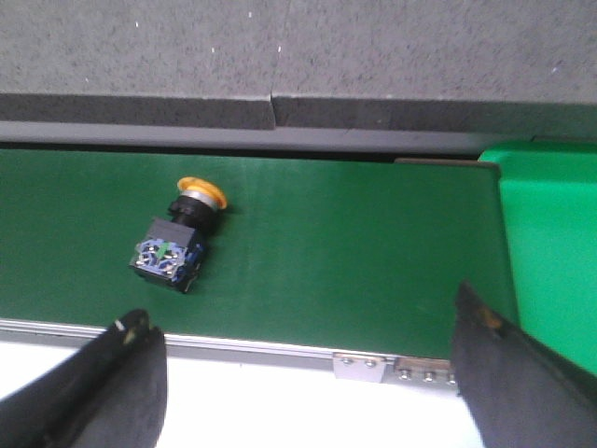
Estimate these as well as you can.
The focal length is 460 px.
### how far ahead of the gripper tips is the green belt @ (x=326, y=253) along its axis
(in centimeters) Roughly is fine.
19

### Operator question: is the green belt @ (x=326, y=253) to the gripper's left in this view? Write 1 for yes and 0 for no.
0

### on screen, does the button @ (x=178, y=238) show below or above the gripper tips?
above

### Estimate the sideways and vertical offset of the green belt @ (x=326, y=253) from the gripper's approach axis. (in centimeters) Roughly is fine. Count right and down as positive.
2, 7

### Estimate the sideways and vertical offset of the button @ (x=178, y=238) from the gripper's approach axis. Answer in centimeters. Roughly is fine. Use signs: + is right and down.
-8, 5

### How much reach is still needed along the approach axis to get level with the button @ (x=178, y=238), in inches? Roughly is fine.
7

